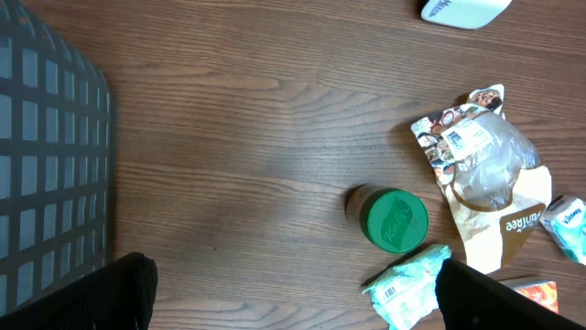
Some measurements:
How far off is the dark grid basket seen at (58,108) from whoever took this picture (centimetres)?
about 22.1 centimeters
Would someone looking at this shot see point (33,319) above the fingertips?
no
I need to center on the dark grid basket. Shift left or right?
left
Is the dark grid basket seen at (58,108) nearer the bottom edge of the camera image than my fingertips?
no
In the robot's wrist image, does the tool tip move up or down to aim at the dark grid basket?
up
